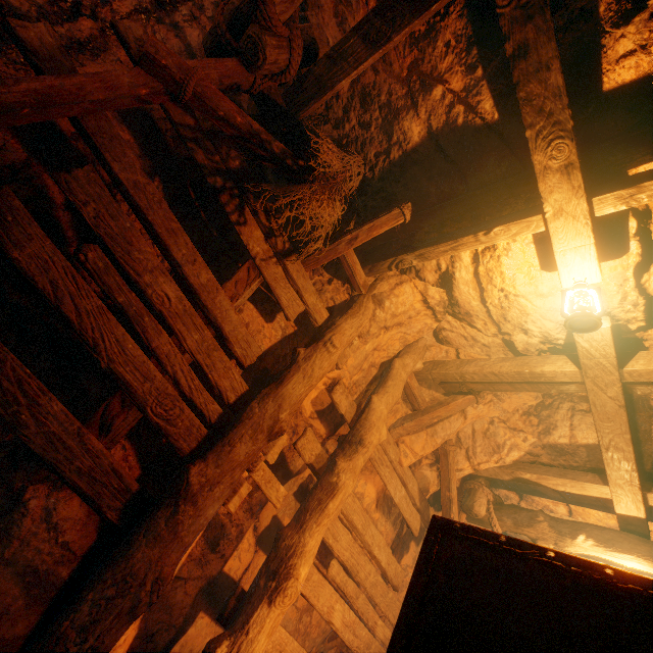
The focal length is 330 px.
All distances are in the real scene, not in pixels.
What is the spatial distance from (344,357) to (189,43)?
364cm

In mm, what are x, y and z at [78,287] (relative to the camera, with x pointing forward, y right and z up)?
(2055, -1563, 247)

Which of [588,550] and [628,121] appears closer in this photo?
[628,121]

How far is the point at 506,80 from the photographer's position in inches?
107

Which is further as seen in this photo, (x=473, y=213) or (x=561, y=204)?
(x=473, y=213)

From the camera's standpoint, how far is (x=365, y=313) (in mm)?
3762

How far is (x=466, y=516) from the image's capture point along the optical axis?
5.17m

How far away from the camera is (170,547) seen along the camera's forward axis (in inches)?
79.0

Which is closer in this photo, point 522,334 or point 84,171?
point 84,171

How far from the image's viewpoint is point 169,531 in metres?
2.03

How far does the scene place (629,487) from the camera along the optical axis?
3727mm

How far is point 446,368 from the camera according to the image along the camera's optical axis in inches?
171

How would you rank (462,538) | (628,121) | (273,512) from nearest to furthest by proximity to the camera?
(462,538)
(628,121)
(273,512)

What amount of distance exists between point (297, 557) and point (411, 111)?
4.20 meters

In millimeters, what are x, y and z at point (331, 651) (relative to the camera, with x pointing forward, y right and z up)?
(4152, 58, -4133)

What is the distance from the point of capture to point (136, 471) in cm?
234

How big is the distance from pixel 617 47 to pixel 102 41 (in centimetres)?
393

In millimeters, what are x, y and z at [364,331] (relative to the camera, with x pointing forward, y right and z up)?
(3934, 461, -55)

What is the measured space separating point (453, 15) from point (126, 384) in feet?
12.5

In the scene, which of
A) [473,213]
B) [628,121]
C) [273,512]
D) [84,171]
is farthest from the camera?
[273,512]

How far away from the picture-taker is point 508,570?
116 cm

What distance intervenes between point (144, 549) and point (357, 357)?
2.71 meters

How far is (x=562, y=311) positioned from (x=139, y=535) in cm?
343
